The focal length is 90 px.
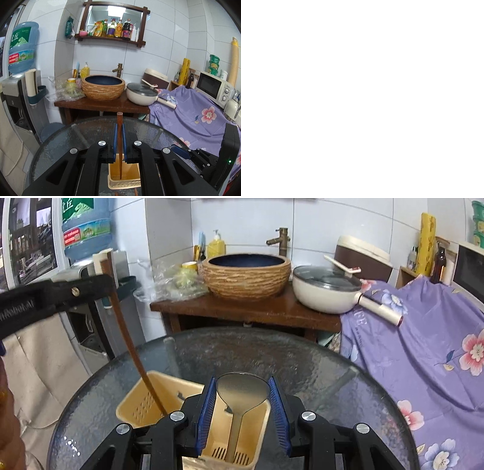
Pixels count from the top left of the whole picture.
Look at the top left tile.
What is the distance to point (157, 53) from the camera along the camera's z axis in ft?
3.155

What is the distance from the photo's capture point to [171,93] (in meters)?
0.896

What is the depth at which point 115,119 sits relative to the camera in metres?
0.563

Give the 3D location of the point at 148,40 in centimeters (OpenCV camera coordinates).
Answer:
(32.4, -71.3, 87.7)

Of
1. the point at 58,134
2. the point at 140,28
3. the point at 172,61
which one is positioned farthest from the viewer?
the point at 172,61

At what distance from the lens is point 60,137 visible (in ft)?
1.154

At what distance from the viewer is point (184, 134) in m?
0.601

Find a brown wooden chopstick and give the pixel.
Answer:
(120, 135)

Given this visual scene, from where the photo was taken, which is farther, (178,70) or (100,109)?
(178,70)

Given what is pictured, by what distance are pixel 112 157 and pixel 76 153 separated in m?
0.030

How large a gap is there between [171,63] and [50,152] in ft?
4.723

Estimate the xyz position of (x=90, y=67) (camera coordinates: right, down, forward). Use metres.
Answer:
(-0.340, -0.389, 0.956)

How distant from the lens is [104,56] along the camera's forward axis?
925 millimetres

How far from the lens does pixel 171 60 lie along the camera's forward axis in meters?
1.008

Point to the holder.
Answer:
(131, 176)

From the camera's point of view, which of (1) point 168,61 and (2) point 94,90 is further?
(1) point 168,61

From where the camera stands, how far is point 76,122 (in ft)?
1.556

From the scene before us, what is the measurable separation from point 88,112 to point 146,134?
2.283 ft
